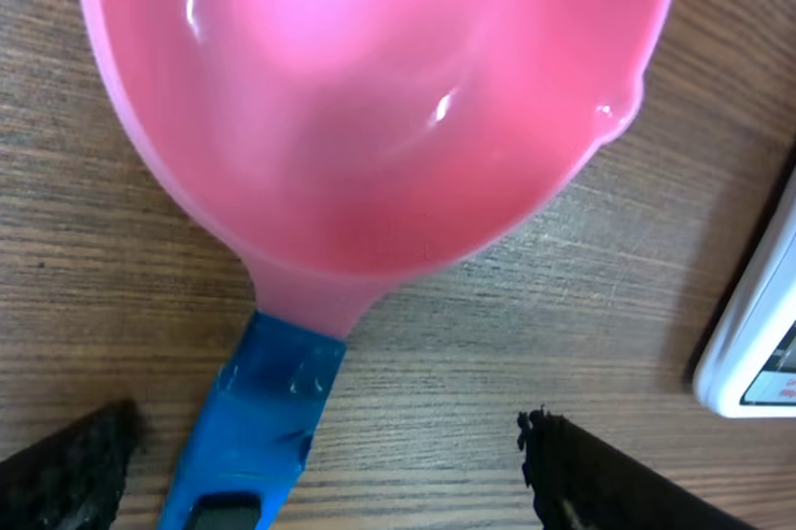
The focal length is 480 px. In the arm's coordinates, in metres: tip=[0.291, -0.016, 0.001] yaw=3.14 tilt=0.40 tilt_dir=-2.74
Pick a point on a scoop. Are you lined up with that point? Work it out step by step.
Scoop: pixel (358, 130)
Going straight down, the gripper lands at: (303, 389)
Gap right in the picture ≈ 0.009 m
Gap up in the picture ≈ 0.058 m
Picture right, in the arm's axes = (cos(yaw), sin(yaw)) = (cos(3.14), sin(3.14)) = (-1.000, 0.002)
Picture up, in the arm's axes = (-sin(yaw), cos(yaw)) = (-0.002, -1.000)
Move = gap right × picture right + gap up × picture up = 0.009 × (-1.000, 0.002) + 0.058 × (-0.002, -1.000) = (-0.009, -0.058) m
New position = tip + move = (0.291, -0.016) + (-0.009, -0.058) = (0.282, -0.074) m
Length of the move = √((-0.009)² + (-0.058)²) = 0.059 m
Lined up (within 0.02 m)? 0.059 ≥ 0.02, so no
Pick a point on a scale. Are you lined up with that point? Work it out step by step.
Scale: pixel (752, 367)
Going straight down, the gripper lands at: (303, 389)
Gap right in the picture ≈ 0.144 m
Gap up in the picture ≈ -0.015 m (measured in the arm's xy plane; from this camera angle, the point appears above the landing spot)
Picture right, in the arm's axes = (cos(yaw), sin(yaw)) = (cos(3.14), sin(3.14)) = (-1.000, 0.002)
Picture up, in the arm's axes = (-sin(yaw), cos(yaw)) = (-0.002, -1.000)
Move = gap right × picture right + gap up × picture up = 0.144 × (-1.000, 0.002) + (-0.015) × (-0.002, -1.000) = (-0.144, 0.015) m
New position = tip + move = (0.291, -0.016) + (-0.144, 0.015) = (0.147, -0.001) m
Length of the move = √((-0.144)² + 0.015²) = 0.145 m
Lined up (within 0.02 m)? 0.145 ≥ 0.02, so no
